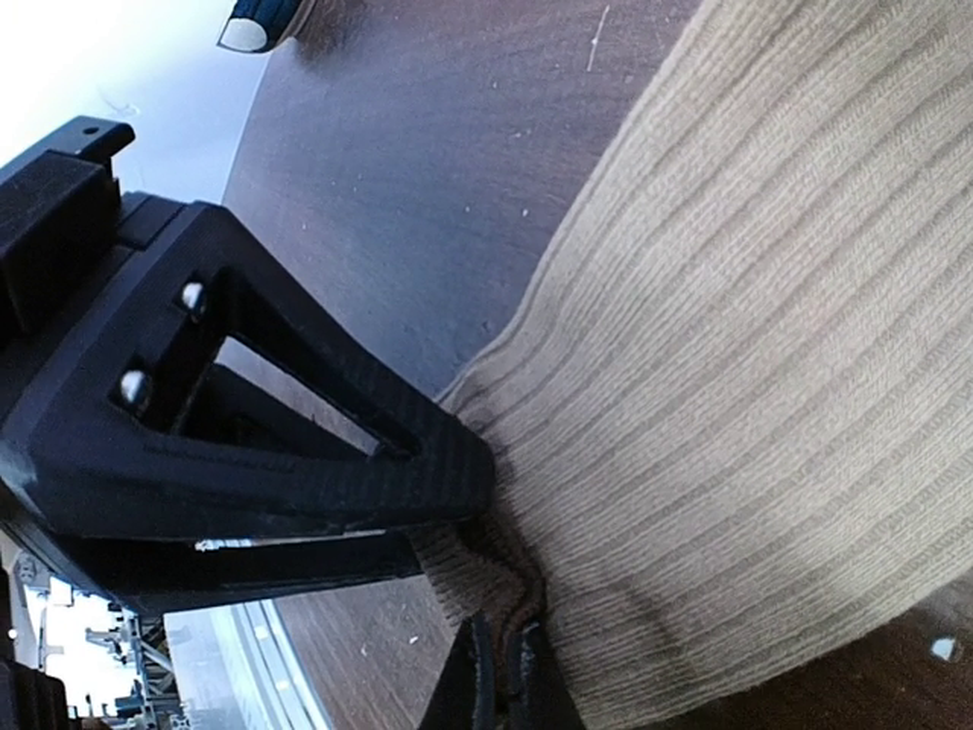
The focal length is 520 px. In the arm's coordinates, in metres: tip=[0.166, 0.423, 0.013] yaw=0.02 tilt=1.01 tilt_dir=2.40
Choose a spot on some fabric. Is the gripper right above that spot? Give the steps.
Fabric: at (721, 403)
Going straight down, the gripper lands at: (517, 633)
Gap right in the image ≈ 0.045 m
Gap up in the image ≈ 0.042 m
Image right, in the arm's axes = (cos(yaw), sin(yaw)) = (cos(0.02), sin(0.02)) = (1.000, 0.020)
Image up, in the arm's axes = (-sin(yaw), cos(yaw)) = (-0.020, 1.000)
Move = gap right × image right + gap up × image up = 0.045 × (1.000, 0.020) + 0.042 × (-0.020, 1.000) = (0.044, 0.043) m
Goal = tip + move = (0.166, 0.423) + (0.044, 0.043) = (0.210, 0.466) m
Length of the move = √(0.044² + 0.043²) = 0.062 m
Lined up (within 0.02 m)? 0.062 ≥ 0.02, so no
